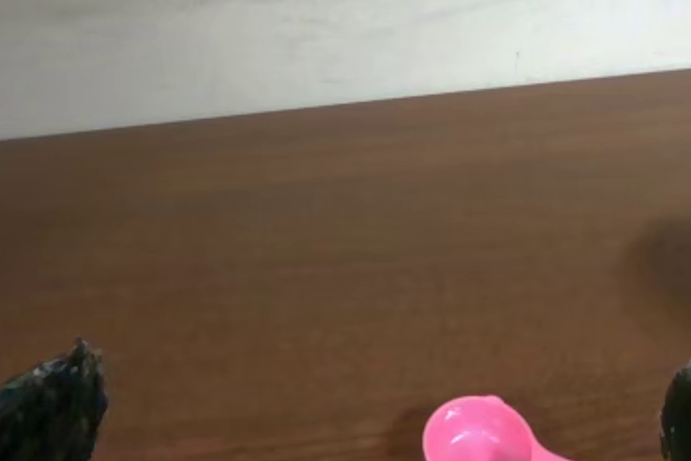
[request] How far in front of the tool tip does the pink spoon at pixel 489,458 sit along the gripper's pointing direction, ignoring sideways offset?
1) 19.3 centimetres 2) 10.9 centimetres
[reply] 2
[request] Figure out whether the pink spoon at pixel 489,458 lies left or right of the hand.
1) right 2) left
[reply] 1
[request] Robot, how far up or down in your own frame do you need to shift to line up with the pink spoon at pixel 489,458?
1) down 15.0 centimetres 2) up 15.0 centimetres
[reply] 1
